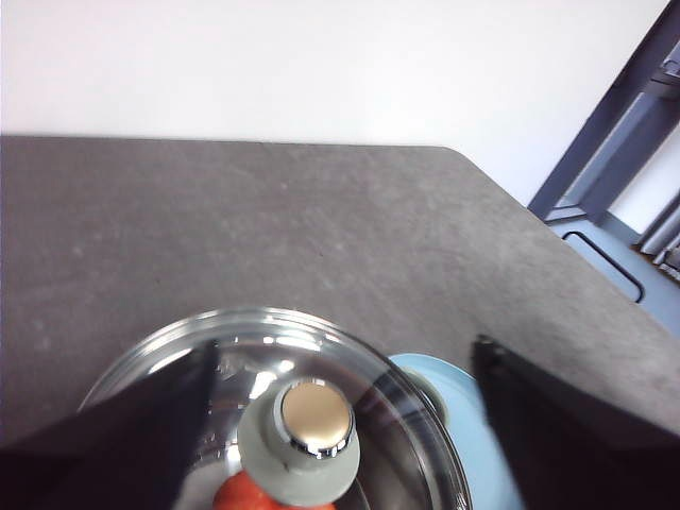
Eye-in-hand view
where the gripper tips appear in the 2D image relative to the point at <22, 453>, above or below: above
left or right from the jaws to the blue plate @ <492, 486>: right
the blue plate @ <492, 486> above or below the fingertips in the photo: below
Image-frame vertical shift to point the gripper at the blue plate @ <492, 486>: down
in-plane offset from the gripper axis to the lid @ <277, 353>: left: 55 millimeters, down: 131 millimeters
